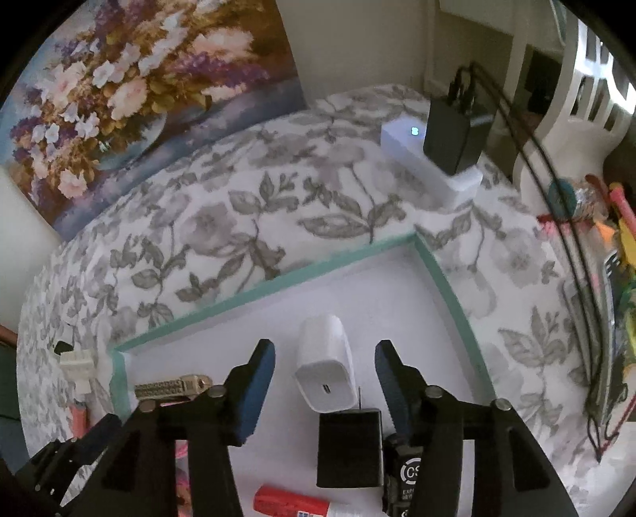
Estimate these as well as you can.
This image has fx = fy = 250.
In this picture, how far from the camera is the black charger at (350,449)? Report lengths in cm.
approximately 11.6cm

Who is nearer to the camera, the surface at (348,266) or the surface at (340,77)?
the surface at (348,266)

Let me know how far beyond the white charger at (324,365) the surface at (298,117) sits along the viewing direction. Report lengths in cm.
approximately 18.2cm

